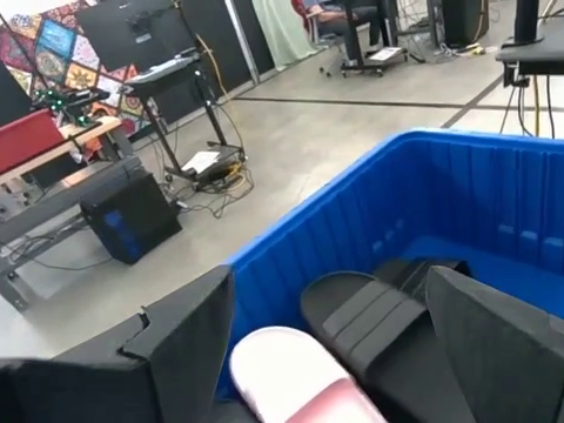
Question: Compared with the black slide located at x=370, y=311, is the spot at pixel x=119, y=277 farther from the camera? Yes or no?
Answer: yes

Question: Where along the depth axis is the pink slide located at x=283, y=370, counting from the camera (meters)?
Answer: 0.402 meters

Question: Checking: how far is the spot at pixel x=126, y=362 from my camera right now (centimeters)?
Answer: 5.7 centimeters

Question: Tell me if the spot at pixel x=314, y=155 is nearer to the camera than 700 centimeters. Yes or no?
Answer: yes

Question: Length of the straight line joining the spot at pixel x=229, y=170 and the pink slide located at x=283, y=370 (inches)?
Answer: 123.0 inches

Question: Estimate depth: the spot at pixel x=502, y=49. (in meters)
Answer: 0.916 meters

